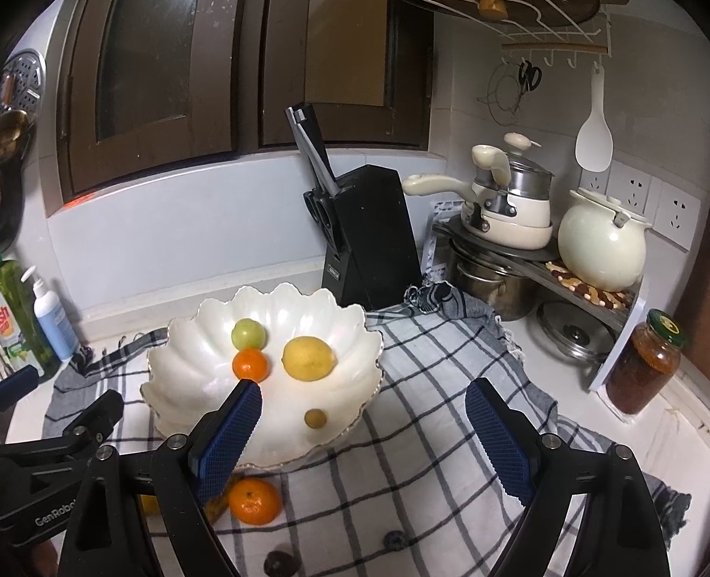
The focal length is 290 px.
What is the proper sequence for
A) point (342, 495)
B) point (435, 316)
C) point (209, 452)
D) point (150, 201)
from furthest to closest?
point (435, 316)
point (150, 201)
point (342, 495)
point (209, 452)

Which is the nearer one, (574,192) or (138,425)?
(138,425)

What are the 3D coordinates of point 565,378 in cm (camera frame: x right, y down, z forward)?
(32.6, 13.6, 34.5)

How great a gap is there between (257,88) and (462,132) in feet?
1.35

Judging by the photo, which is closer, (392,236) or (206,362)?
(206,362)

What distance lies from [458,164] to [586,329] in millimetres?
419

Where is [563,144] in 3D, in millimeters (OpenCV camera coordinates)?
(375, -269, 374)

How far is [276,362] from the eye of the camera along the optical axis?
0.37 metres

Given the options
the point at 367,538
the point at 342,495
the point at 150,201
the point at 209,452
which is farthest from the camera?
the point at 150,201

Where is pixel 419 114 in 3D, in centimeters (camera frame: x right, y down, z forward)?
(13.6, -37.9, 53.7)

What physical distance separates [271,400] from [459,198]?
0.49m

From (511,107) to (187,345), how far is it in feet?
2.25

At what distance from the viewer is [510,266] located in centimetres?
39.8

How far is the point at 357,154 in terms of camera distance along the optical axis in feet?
1.55

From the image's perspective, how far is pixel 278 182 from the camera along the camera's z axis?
43.7 cm

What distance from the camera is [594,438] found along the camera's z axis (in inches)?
8.88

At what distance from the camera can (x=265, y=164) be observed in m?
0.41

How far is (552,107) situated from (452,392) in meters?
0.51

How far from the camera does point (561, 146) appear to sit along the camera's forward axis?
0.38 meters

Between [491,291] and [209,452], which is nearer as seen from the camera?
[209,452]

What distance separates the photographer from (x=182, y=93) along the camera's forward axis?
322 millimetres

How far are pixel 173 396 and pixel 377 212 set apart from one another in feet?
1.18

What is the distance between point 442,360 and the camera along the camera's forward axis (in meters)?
0.39
